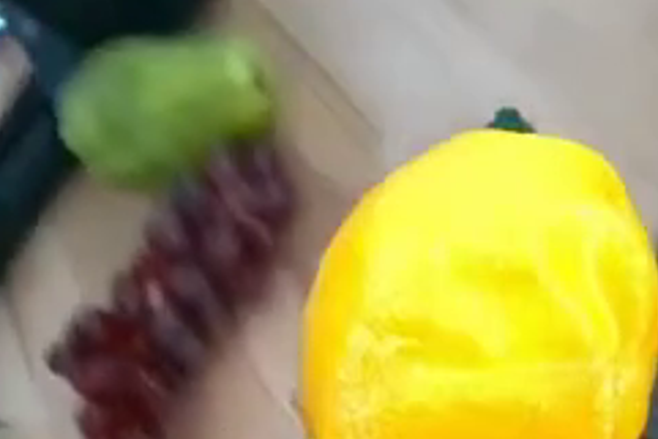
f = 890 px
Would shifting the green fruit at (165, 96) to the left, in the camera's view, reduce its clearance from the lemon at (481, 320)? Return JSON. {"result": "no"}
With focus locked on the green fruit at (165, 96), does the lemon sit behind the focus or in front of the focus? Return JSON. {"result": "in front of the focus"}
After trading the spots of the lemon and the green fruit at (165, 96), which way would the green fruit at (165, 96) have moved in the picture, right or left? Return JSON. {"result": "right"}
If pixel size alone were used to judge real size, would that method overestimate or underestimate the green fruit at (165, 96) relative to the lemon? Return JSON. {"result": "underestimate"}
